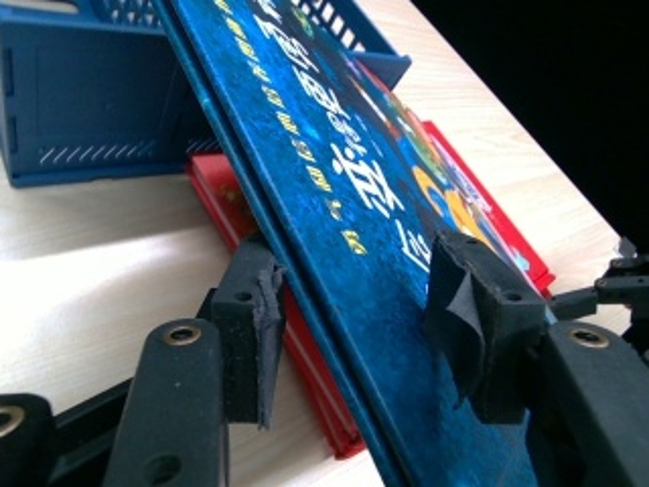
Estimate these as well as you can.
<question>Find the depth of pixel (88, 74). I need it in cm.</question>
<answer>20.0 centimetres</answer>
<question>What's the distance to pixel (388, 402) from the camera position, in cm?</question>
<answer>8.2 centimetres</answer>
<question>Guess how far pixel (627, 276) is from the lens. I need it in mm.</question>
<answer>321 millimetres</answer>
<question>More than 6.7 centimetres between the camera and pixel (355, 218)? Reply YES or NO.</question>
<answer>YES</answer>
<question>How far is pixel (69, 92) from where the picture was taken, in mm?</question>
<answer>203 millimetres</answer>
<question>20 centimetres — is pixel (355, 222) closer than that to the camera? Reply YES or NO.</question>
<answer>YES</answer>
